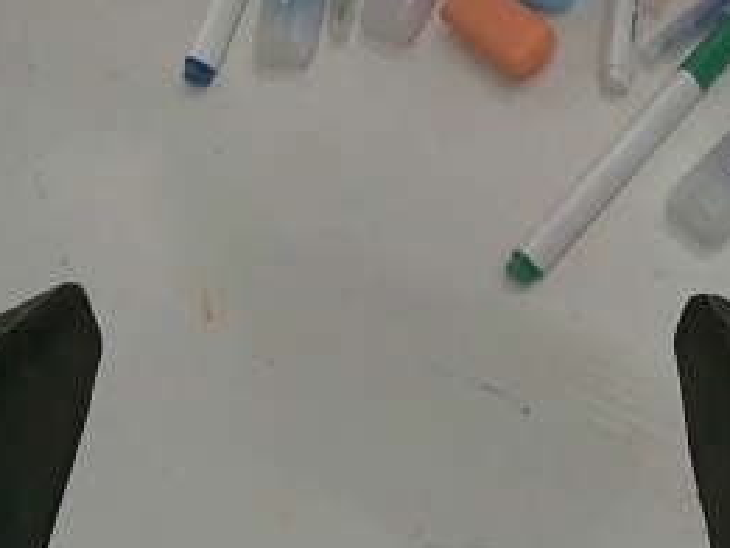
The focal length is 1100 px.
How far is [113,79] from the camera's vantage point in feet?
1.450

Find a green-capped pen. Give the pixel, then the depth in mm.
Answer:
(633, 143), 371 mm

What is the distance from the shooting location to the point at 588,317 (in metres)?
0.363

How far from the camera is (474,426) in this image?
14.29 inches

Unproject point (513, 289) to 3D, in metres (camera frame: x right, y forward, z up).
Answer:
(0.051, 0.373, -0.005)

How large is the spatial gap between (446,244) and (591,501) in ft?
0.327

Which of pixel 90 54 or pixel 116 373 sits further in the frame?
pixel 90 54

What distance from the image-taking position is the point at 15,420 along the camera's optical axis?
12.5cm

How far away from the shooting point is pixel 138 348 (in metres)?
0.404

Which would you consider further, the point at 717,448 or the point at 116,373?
the point at 116,373

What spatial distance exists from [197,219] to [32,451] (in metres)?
0.285

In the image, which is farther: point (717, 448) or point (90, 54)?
point (90, 54)

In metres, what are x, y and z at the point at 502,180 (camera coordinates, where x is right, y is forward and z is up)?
(0.049, 0.385, 0.034)

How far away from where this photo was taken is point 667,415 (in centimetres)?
34.8

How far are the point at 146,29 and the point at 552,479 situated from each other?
24.0 centimetres

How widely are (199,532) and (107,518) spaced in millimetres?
35

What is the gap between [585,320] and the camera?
363 mm

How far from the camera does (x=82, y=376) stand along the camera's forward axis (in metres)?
0.151
